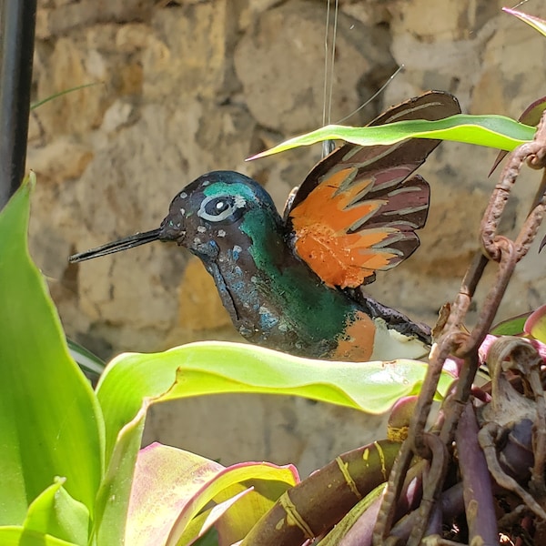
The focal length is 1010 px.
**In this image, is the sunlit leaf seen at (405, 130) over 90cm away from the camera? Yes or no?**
No.

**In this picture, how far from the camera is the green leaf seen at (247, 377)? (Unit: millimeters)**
Roughly 384mm from the viewpoint.

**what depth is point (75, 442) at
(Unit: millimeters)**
Estimated at 404mm.

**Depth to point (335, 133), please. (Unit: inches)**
Approximately 16.2in.

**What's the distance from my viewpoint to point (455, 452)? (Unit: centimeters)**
Maybe 37.4cm.

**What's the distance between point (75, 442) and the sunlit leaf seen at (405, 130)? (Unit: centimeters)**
Approximately 18.4cm.

